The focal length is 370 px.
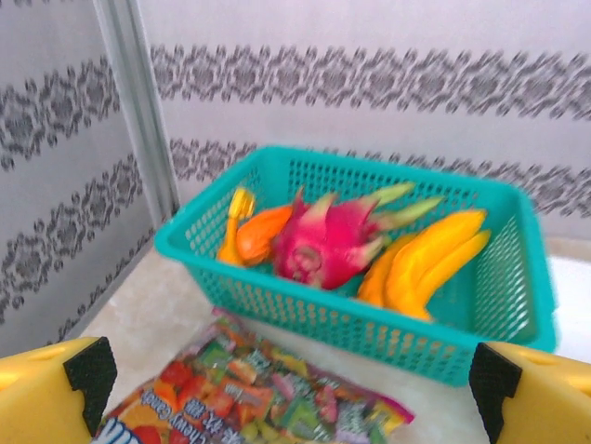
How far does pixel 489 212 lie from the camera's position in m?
0.442

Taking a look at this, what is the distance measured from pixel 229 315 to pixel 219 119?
11.65 inches

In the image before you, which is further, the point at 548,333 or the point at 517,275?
the point at 517,275

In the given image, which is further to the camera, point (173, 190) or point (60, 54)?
point (173, 190)

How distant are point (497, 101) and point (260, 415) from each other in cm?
43.3

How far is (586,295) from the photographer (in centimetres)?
38.7

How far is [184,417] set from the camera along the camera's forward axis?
0.262 metres

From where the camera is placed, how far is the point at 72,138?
0.426 m

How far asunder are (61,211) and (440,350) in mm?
428

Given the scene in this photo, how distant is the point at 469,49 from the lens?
1.380 ft

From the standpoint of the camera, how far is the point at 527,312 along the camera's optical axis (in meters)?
0.291

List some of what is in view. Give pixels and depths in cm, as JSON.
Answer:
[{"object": "colourful snack bag", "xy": [259, 389], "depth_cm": 28.7}]

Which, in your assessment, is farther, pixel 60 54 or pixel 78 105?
pixel 78 105

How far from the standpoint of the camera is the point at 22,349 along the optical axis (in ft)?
1.265

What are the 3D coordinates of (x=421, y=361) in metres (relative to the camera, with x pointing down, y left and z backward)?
(0.121, -0.110, -0.318)

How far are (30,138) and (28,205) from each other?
0.229 ft

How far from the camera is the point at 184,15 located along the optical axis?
1.513 ft

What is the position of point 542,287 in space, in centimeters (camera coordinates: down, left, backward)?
(5.3, -20.1, -29.8)
